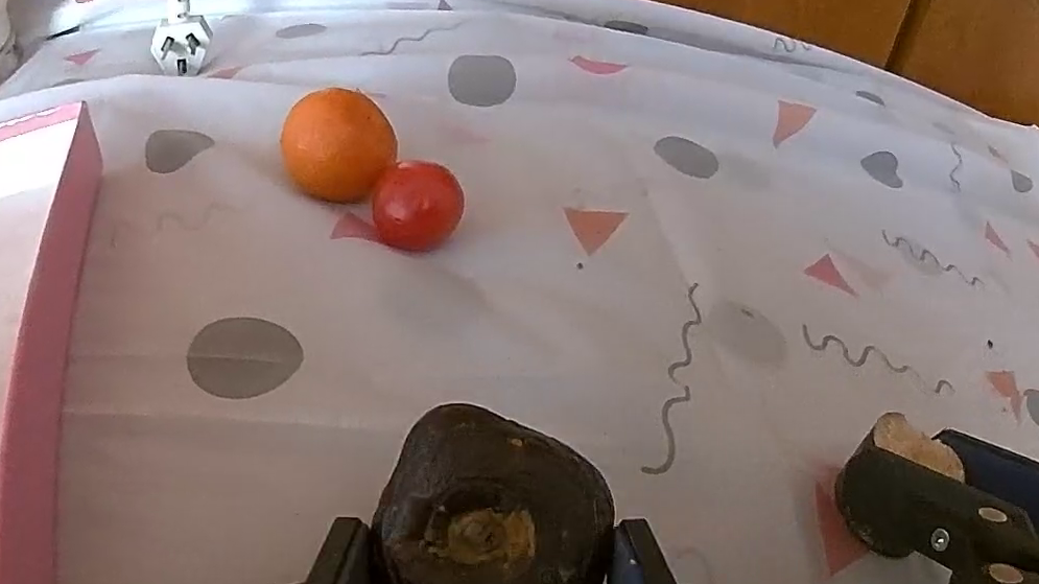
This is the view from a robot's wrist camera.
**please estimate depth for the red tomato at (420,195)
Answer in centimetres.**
The camera is 18.7 cm from the red tomato at (420,195).

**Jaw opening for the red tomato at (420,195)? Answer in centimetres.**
I'd put it at 2.8 cm.

